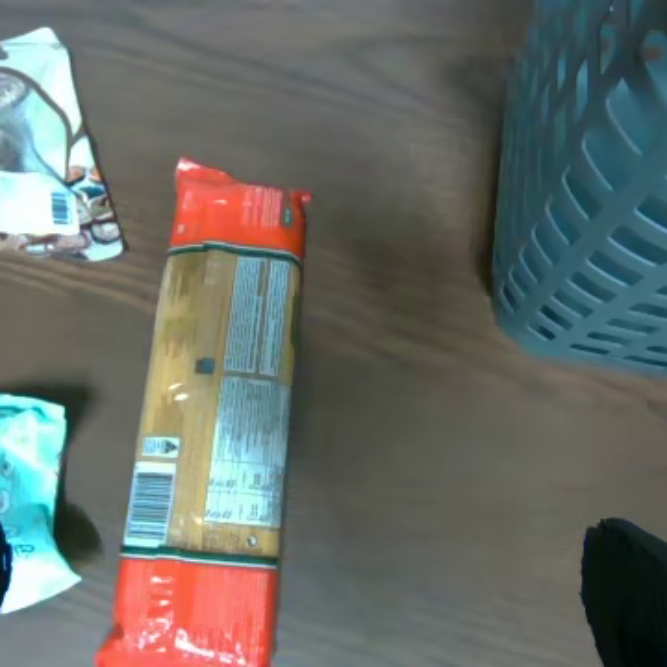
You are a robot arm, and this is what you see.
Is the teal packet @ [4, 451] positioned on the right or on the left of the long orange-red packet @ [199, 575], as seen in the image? left
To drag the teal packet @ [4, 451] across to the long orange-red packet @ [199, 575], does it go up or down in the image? down
